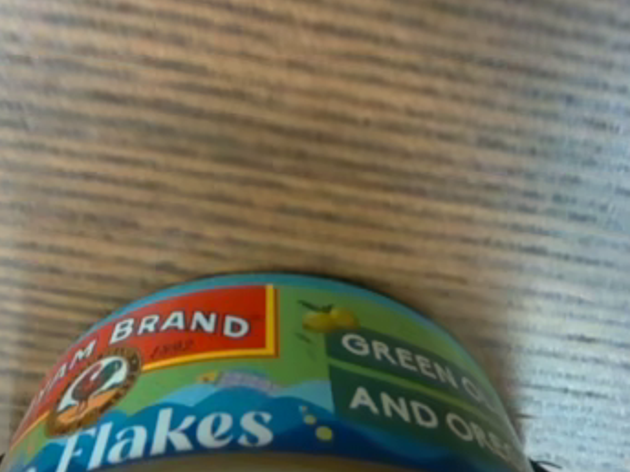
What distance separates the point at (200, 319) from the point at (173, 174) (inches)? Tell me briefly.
It comes to 0.7 inches.
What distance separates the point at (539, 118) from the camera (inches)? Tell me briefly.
2.8 inches from the camera.
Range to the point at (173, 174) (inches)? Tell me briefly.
2.8 inches or so.
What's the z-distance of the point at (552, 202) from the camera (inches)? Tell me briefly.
I'd say 3.0 inches.
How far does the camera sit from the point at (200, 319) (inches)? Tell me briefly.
The depth is 2.8 inches.
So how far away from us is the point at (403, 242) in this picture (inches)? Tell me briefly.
The camera is 3.1 inches from the point at (403, 242).
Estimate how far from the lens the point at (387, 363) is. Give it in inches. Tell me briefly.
I'd estimate 2.7 inches.
